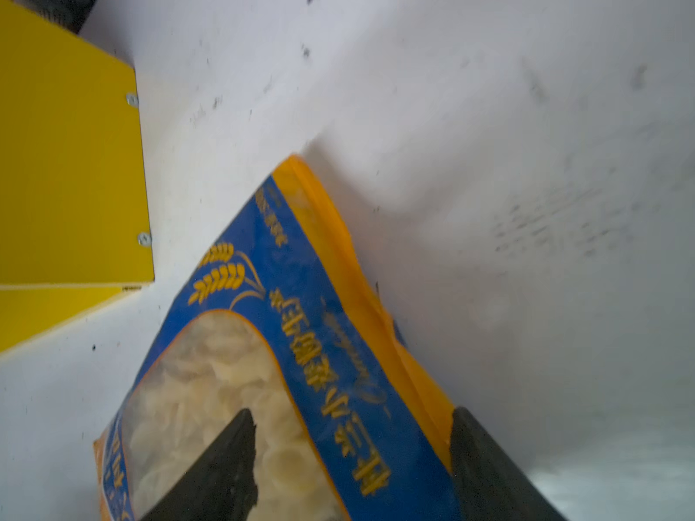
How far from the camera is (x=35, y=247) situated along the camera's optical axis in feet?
0.63

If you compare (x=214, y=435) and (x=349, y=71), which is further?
(x=349, y=71)

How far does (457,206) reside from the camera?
0.13 metres

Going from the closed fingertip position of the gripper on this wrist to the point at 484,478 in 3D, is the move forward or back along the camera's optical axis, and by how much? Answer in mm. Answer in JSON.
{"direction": "back", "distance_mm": 24}

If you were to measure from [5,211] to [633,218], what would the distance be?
1.060ft

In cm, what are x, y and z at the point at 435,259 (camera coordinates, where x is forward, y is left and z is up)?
(13.6, -4.2, 0.1)

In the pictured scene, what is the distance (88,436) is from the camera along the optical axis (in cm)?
29.5

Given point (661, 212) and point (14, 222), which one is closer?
point (661, 212)

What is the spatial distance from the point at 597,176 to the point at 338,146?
118 millimetres

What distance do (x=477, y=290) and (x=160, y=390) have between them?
0.517 ft

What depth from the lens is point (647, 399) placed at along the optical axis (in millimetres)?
99

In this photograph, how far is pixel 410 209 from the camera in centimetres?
14.2

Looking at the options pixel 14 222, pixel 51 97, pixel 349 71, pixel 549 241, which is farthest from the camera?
pixel 51 97

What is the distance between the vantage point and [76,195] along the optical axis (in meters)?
0.22

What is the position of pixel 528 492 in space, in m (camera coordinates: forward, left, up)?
(0.062, -0.039, -0.046)

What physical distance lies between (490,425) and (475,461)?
5.7cm

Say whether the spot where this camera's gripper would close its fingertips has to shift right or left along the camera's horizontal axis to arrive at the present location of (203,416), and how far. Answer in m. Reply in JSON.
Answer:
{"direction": "left", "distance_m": 0.064}

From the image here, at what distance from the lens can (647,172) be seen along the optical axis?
10.0 centimetres

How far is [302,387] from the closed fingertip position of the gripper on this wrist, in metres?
0.02

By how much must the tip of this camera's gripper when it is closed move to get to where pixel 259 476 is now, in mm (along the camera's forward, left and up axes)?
(16, 34, -27)

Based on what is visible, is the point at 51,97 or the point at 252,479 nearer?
the point at 252,479

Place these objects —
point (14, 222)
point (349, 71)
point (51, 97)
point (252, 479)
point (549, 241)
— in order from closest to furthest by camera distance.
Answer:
point (252, 479)
point (549, 241)
point (349, 71)
point (14, 222)
point (51, 97)

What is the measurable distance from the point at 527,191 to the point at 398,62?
88mm

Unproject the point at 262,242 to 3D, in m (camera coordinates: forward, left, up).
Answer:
(0.135, 0.039, 0.008)

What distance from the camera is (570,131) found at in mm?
111

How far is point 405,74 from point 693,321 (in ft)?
0.48

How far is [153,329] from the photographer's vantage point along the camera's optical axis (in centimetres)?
24.6
